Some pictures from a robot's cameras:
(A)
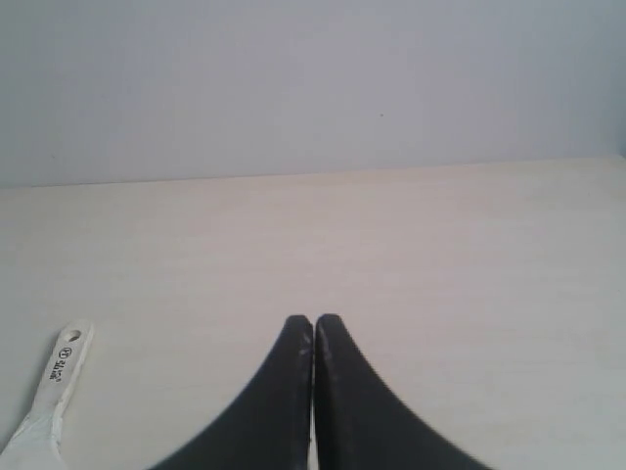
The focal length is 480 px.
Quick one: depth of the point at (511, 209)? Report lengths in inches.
It's about 23.0 in away.

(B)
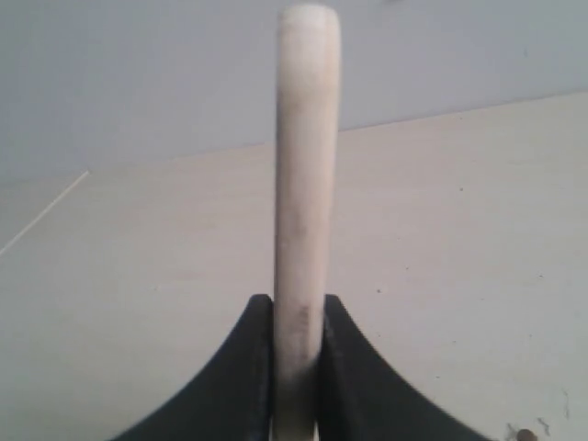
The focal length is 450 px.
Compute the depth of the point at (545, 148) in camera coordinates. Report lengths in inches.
14.0 in or so.

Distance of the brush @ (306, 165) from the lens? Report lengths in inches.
Looks like 3.0 in.

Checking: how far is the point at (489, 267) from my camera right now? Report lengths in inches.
11.2 in.

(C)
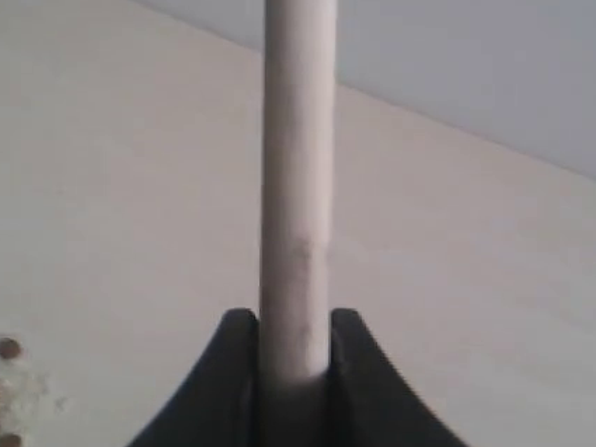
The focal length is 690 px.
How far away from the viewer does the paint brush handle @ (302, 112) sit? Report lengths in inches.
Around 3.5 in.

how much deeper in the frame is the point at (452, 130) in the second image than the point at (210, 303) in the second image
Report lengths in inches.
By about 2.8 in.

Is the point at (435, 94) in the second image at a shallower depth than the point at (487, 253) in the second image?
No.

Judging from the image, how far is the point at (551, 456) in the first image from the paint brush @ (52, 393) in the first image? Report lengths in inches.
Around 13.9 in, point to point.

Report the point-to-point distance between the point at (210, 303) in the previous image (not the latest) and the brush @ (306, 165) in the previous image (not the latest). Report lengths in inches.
It comes to 11.7 in.

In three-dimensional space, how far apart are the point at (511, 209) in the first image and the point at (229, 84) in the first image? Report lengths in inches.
approx 15.3 in

